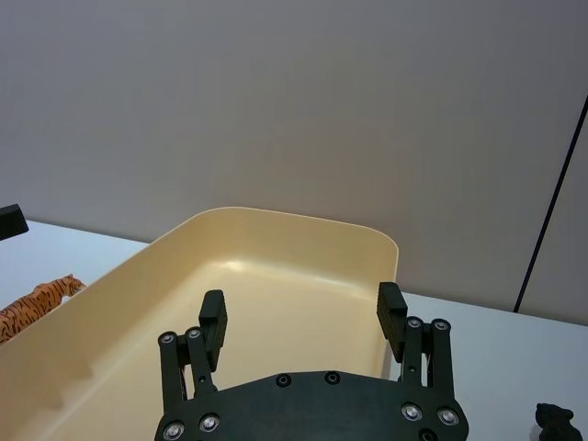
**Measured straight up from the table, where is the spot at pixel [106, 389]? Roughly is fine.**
0 mm

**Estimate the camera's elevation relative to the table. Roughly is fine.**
287 mm

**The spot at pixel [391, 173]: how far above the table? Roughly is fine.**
144 mm

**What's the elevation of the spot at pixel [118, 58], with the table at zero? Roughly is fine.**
245 mm

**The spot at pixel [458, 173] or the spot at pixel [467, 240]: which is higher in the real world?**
the spot at pixel [458, 173]

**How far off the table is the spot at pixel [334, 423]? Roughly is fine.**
201 mm

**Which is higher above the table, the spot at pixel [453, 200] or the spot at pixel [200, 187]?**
the spot at pixel [453, 200]

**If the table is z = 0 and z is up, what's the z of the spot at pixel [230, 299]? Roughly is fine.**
0 mm

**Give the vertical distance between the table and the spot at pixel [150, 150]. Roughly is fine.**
136 mm

